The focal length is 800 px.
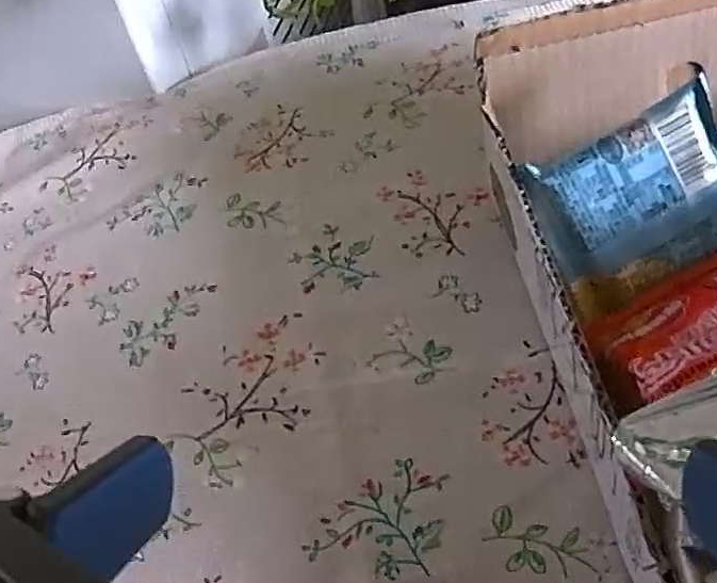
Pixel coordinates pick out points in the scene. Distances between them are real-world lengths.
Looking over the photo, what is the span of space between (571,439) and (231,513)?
0.427 ft

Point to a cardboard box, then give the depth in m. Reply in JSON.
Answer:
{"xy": [695, 42], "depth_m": 0.309}

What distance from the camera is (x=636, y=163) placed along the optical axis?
0.264 m

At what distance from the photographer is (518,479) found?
0.909 feet

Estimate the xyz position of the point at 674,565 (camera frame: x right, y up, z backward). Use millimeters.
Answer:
(78, -70, -181)

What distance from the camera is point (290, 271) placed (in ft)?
1.201

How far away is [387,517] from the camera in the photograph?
279 millimetres

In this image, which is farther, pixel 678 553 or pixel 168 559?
pixel 168 559

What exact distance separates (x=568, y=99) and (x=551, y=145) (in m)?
0.023

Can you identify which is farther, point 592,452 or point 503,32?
point 503,32

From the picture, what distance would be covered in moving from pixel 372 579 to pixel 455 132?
0.238 m

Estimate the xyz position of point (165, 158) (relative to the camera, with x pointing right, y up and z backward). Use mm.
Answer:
(-112, 76, -445)

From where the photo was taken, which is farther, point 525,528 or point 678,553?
point 525,528

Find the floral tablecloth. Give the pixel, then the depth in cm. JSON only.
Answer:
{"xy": [226, 265], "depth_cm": 37.6}

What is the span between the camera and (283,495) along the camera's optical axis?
29.1 centimetres

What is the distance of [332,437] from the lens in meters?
0.304

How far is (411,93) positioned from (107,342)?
21.6cm

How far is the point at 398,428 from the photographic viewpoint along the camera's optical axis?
300 mm

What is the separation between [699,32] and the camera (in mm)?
306
